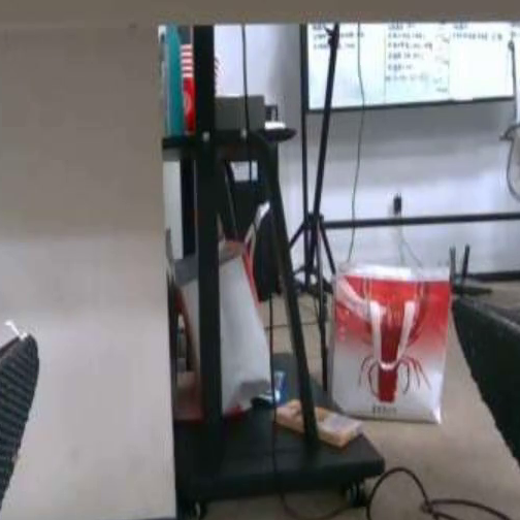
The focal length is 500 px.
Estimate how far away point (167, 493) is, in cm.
87.6
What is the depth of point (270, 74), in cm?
268.2
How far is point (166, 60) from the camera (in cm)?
99.6
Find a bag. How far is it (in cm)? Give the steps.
Location: (391, 313)
Endpoints: (332, 338), (446, 346)
Apparent span = √((446 − 332)² + (346 − 338)²) = 114 px
Actual span ≈ 29.2 cm
Distance = focal length × actual span ÷ apparent span = 500 × 29.2 ÷ 114 = 128.1 cm
